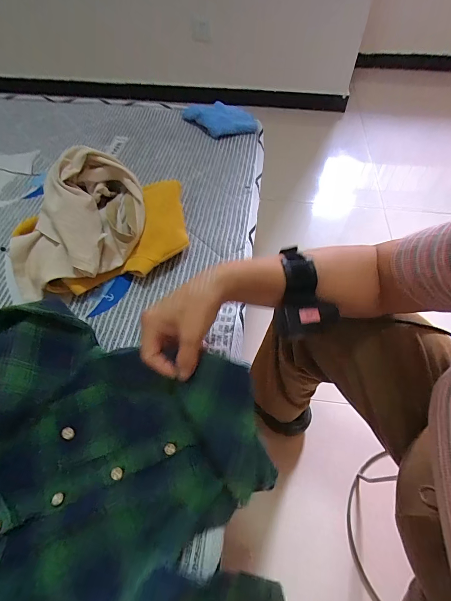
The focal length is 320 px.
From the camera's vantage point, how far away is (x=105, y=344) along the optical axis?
16.75 inches

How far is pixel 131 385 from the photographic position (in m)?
0.36

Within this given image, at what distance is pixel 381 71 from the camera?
209.7 cm

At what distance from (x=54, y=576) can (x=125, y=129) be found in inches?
31.08

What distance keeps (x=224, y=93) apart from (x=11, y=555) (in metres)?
2.14

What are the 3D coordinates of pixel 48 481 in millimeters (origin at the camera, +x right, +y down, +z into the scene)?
(-178, 183, 324)

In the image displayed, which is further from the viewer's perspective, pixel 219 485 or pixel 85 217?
pixel 85 217

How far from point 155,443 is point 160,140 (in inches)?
24.23

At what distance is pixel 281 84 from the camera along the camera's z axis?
1842 mm

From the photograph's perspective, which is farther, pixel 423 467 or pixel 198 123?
pixel 198 123

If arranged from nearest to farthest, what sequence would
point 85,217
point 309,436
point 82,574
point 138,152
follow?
point 82,574 → point 85,217 → point 138,152 → point 309,436

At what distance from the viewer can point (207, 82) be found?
70.46 inches

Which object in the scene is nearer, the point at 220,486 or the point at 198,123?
the point at 220,486

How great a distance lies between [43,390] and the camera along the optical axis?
0.35 m

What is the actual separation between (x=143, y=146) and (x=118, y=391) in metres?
0.56

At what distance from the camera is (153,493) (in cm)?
31.8

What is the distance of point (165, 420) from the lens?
349 mm

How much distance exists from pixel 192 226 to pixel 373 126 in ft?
7.28

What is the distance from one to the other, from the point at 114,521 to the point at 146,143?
2.284 feet

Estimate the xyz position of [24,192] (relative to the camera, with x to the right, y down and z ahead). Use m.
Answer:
(-0.388, -0.209, 0.620)

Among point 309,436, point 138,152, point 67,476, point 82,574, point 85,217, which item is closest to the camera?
point 82,574

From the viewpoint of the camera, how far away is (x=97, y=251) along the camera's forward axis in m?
0.45

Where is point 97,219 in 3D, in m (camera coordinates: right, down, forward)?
(-0.181, -0.115, 0.454)
